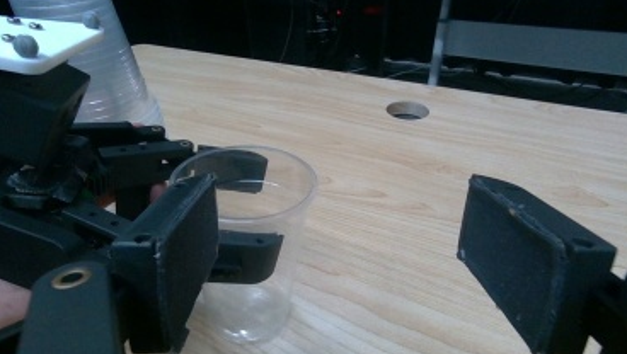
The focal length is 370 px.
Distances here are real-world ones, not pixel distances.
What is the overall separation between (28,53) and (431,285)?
237mm

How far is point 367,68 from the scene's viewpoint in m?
2.033

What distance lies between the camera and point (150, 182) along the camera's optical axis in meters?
0.193

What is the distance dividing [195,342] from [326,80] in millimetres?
401

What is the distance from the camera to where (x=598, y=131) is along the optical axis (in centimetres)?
38.9

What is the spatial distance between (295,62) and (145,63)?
3.829 ft

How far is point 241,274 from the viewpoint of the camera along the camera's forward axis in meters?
0.154

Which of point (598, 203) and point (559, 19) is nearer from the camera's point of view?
point (598, 203)

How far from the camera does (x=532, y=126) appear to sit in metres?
0.402

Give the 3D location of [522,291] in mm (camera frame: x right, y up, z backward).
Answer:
(41, -22, -72)

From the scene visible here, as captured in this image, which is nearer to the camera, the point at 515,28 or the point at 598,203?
the point at 598,203

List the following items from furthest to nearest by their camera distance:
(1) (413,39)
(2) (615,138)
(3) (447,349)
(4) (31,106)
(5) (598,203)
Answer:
(1) (413,39), (2) (615,138), (5) (598,203), (3) (447,349), (4) (31,106)

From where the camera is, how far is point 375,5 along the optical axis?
185.4cm

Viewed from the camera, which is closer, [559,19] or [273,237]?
[273,237]

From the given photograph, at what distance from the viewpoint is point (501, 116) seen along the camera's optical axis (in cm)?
42.4

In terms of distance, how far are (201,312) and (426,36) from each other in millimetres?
2128

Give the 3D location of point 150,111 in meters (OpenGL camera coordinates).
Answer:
(-0.114, 0.046, -0.256)

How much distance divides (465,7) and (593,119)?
1.535 m

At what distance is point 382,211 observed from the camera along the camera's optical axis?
0.299 m

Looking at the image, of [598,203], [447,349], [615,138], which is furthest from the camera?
[615,138]

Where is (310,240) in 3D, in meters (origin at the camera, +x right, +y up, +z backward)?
(-0.002, -0.048, -0.275)

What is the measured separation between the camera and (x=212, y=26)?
165.6 centimetres

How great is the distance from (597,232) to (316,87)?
351mm
